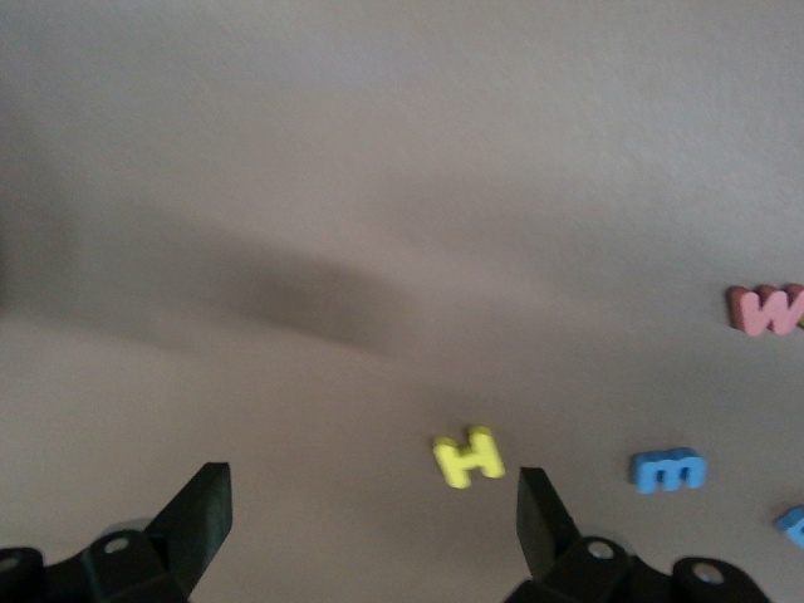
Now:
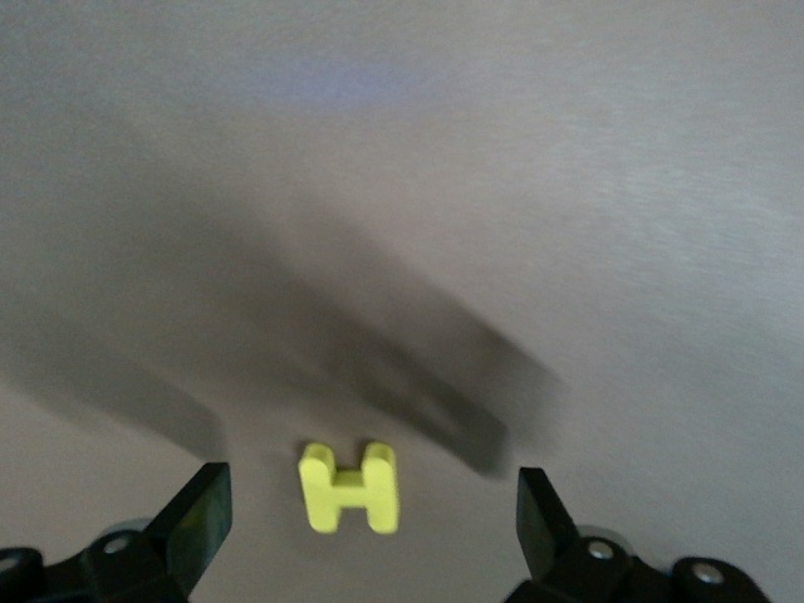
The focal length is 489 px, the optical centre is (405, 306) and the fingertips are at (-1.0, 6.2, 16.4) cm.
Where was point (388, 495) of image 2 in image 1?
[493, 455]
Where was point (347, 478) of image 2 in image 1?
[465, 450]
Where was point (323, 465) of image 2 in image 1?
[448, 447]
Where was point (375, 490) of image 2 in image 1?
[484, 453]
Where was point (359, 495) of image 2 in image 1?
[475, 459]
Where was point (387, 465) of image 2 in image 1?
[489, 437]
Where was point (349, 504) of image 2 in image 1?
[468, 466]
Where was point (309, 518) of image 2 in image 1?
[448, 481]
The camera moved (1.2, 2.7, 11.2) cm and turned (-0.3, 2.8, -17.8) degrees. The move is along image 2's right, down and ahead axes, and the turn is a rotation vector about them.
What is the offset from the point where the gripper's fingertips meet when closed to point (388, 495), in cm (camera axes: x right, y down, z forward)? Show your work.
Same point in image 1: (493, 455)
Lens distortion: small, but there's too little parallax to triangulate reliably
Estimated depth ≈ 15.6 cm
Right of the camera = (x - centre x) × depth / focal length = (388 - 405) × 15.6 / 489 = -0.5 cm
Down from the camera = (y - centre y) × depth / focal length = (495 - 306) × 15.6 / 489 = 6.0 cm
Offset = (right, down, depth) - fingertips = (-0.5, 6.0, 15.6) - (-1.0, 6.2, 16.4) = (0.5, -0.2, -0.8) cm
If I closed now, would that point be between the fingertips? yes
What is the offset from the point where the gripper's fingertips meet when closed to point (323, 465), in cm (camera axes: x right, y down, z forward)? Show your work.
Same point in image 1: (448, 447)
Lens distortion: small
Without the rotation = (448, 447) rotated by (0.3, -2.8, 17.8) degrees = (380, 447)
Parallax in x = 380 - 323 = 57 px
Pixels from centre = 380 - 405 = -25 px
Depth = (focal length × move right - pixels from centre × move ahead) / parallax = (489 × 1.2 - (-25) × 11.2) / 57 = (586.8 - (-280)) / 57 = 866.8 / 57 = 15.2 cm
Right of the camera = (x - centre x) × depth / focal length = (323 - 405) × 15.2 / 489 = -2.5 cm
Down from the camera = (y - centre y) × depth / focal length = (465 - 306) × 15.2 / 489 = 4.9 cm
Offset = (right, down, depth) - fingertips = (-2.5, 4.9, 15.2) - (-1.0, 6.2, 16.4) = (-1.5, -1.3, -1.2) cm
If I closed now, would that point be between the fingertips? maybe
